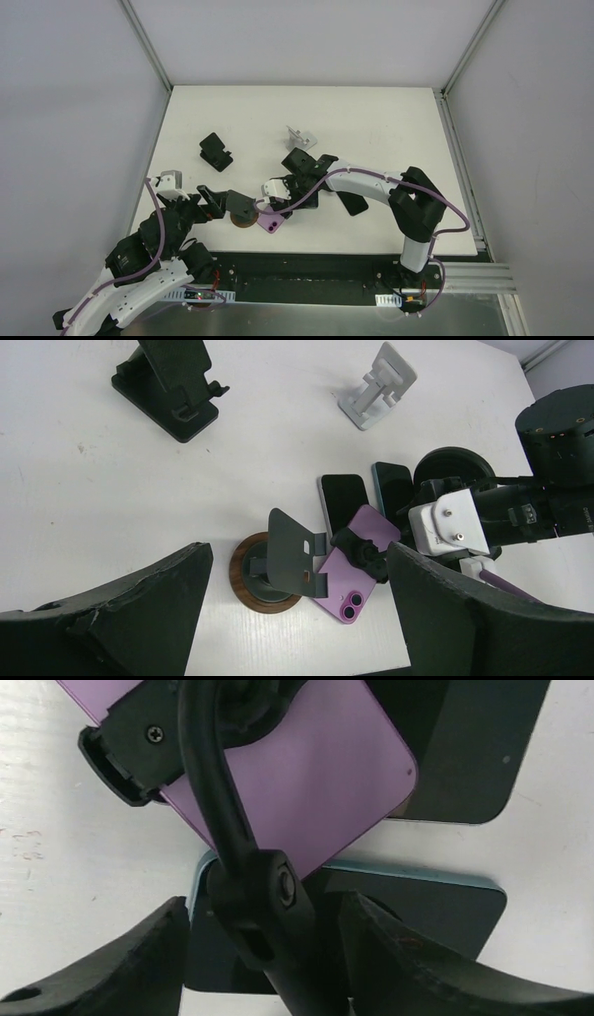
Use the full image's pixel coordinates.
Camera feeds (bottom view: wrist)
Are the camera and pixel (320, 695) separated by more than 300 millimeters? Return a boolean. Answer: False
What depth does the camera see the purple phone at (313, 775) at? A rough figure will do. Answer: Approximately 146 millimeters.
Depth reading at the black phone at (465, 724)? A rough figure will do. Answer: Approximately 170 millimeters.
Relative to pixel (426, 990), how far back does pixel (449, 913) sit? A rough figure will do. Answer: Approximately 141 millimeters.
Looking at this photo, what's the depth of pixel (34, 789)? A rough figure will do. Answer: Approximately 150 millimeters.
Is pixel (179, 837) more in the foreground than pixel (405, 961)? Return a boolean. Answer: False
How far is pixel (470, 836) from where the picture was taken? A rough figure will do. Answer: Approximately 202 millimeters.
